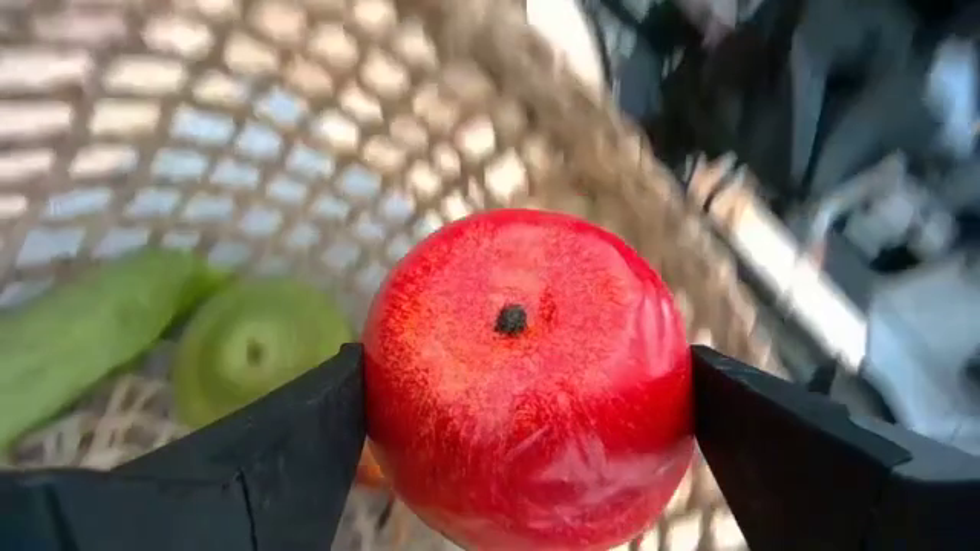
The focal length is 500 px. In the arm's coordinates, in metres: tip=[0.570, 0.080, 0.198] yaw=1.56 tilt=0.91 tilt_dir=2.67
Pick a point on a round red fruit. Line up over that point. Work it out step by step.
Round red fruit: at (527, 375)
Spot straight below the gripper: (535, 364)
Offset right in the image: about -0.013 m
Offset up in the image: about -0.008 m
Image right, in the arm's axes = (cos(yaw), sin(yaw)) = (cos(1.56), sin(1.56)) = (0.011, 1.000)
Image up, in the arm's axes = (-sin(yaw), cos(yaw)) = (-1.000, 0.011)
Move = offset right * image right + offset up * image up = -0.013 * (0.011, 1.000) + (-0.008) * (-1.000, 0.011) = (0.008, -0.013) m
Target = tip + move = (0.570, 0.080) + (0.008, -0.013) = (0.578, 0.067) m
Length of the move = sqrt(0.008^2 + (-0.013)^2) = 0.015 m
Lined up before the move (within 0.02 m)? 0.015 < 0.02, so yes
